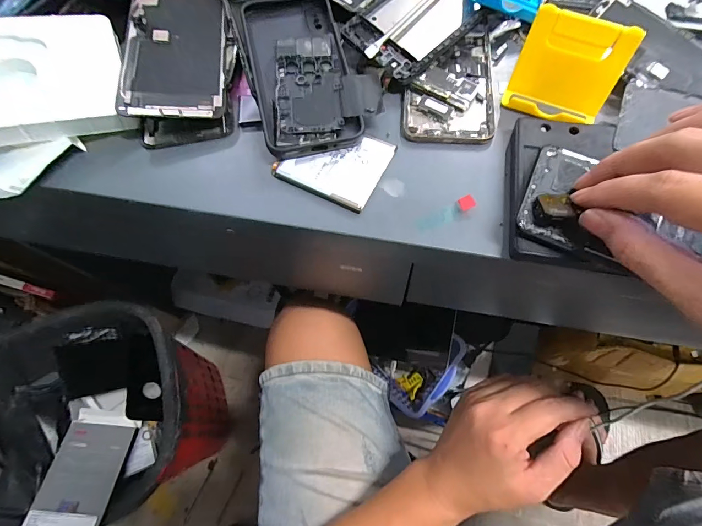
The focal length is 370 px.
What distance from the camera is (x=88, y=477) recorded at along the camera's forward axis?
1.795ft

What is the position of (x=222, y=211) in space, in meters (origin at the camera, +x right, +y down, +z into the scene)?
(-0.089, -0.037, 0.264)

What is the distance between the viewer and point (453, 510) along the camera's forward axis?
0.313 metres

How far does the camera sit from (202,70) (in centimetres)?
30.0

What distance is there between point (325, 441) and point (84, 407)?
0.443 metres

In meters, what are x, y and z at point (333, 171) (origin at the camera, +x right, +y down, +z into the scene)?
(-0.012, -0.068, 0.272)

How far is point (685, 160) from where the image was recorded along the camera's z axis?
0.167 m

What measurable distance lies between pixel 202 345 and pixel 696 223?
102.7cm

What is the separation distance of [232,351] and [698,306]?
97.2 cm

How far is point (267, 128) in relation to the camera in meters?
0.272

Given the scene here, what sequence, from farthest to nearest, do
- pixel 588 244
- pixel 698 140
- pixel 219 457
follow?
pixel 219 457 > pixel 588 244 > pixel 698 140

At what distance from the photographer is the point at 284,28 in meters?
0.304

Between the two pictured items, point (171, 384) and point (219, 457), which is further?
point (219, 457)

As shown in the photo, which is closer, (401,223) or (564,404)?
(401,223)

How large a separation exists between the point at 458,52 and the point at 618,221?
7.87 inches

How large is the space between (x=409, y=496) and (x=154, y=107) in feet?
1.235

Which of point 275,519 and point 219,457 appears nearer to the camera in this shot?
point 275,519

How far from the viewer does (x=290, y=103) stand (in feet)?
0.915

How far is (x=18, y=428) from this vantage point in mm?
596

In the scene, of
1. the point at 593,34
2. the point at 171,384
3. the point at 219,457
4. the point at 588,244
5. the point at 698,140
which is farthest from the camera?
the point at 219,457

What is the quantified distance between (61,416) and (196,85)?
573 mm

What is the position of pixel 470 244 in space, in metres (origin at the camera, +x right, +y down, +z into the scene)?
(0.083, -0.013, 0.250)

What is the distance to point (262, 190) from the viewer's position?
0.271 m
